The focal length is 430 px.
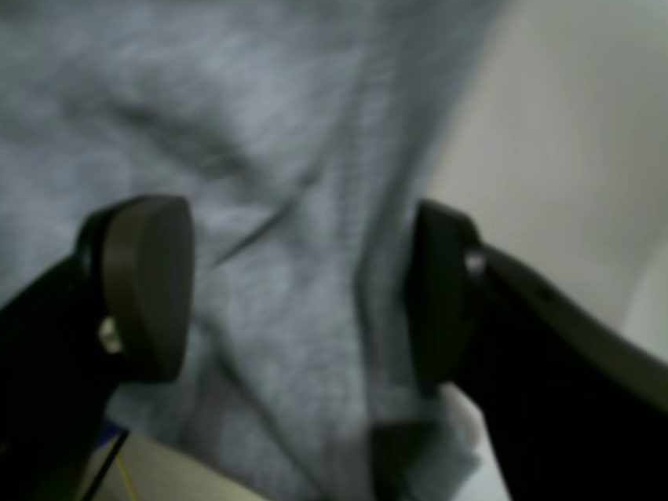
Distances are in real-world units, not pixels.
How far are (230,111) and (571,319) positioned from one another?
86 millimetres

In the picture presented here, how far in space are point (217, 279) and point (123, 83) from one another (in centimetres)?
5.9

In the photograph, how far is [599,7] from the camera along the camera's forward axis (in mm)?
103

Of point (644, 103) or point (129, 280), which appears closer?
point (129, 280)

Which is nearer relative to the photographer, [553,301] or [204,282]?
[553,301]

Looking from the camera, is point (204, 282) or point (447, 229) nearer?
point (447, 229)

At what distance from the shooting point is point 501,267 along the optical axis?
0.083 m

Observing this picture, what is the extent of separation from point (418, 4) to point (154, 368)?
10.9 cm

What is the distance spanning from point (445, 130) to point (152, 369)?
0.296 ft

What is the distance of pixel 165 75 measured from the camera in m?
0.109

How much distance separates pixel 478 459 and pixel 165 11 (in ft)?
0.480

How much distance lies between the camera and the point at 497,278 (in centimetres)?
8.1

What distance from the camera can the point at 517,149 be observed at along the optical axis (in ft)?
0.373

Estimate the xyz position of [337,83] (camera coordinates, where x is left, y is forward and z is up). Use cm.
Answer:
(-0.1, 10.7, 4.1)

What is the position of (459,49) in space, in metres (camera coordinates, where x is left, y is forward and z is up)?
(-0.031, 0.113, 0.051)

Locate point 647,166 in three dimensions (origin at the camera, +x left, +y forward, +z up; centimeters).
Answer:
(-7.3, 10.8, 1.9)

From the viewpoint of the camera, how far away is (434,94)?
11.5cm

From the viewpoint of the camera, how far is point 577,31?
10.5 centimetres

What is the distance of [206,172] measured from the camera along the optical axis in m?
0.116

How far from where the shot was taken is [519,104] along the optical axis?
111 mm

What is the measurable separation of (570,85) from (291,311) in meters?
0.087
